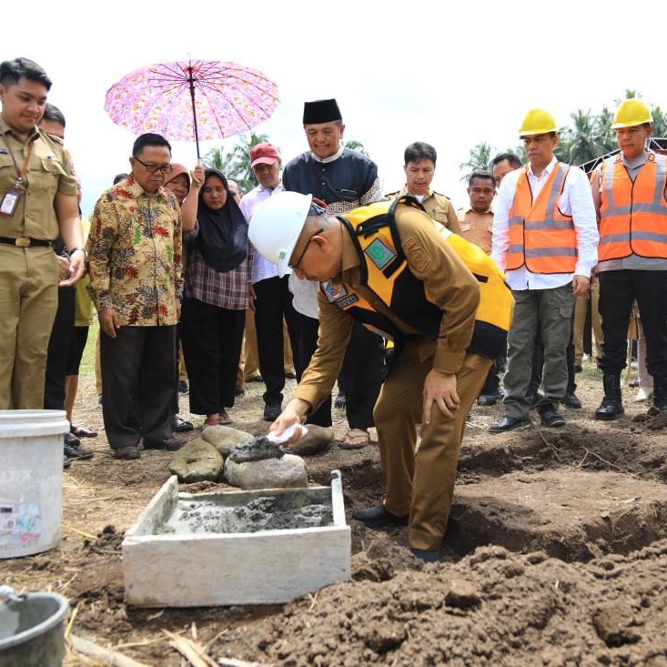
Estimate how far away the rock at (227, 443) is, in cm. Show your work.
Edges: (200, 433), (253, 438)
Physical size ~ 35.2 cm
Size in the image = sqrt((253 - 200)**2 + (438 - 433)**2) = 53 px
Focal length ~ 700 px
Depth = focal length * physical size / size in the image = 700 * 35.2 / 53 = 464.9 cm
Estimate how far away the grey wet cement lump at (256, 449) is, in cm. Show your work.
Edges: (228, 456), (282, 448)
Physical size ~ 26.5 cm
Size in the image = sqrt((282 - 228)**2 + (456 - 448)**2) = 55 px
Depth = focal length * physical size / size in the image = 700 * 26.5 / 55 = 337.3 cm
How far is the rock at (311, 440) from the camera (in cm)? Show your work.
Edges: (284, 446), (331, 446)
Physical size ~ 31.8 cm
Size in the image = 331 - 284 = 47 px
Depth = focal length * physical size / size in the image = 700 * 31.8 / 47 = 473.6 cm
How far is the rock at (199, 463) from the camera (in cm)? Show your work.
Edges: (169, 460), (224, 460)
Physical size ~ 33.2 cm
Size in the image = 224 - 169 = 55 px
Depth = focal length * physical size / size in the image = 700 * 33.2 / 55 = 422.5 cm
